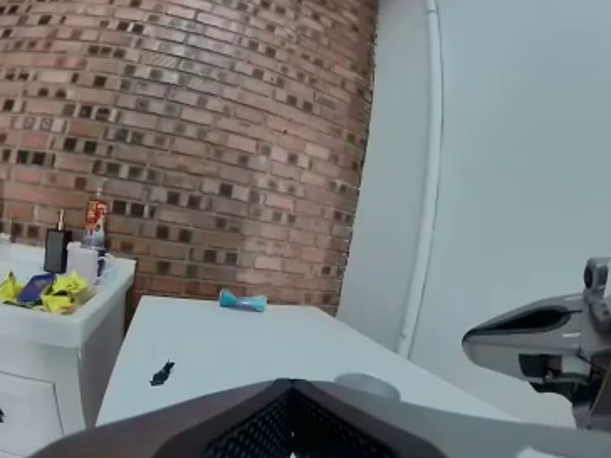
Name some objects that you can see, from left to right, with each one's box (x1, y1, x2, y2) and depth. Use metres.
yellow cleaning cloth: [42, 272, 92, 314]; 0.395 m
black bottle: [44, 210, 72, 273]; 0.586 m

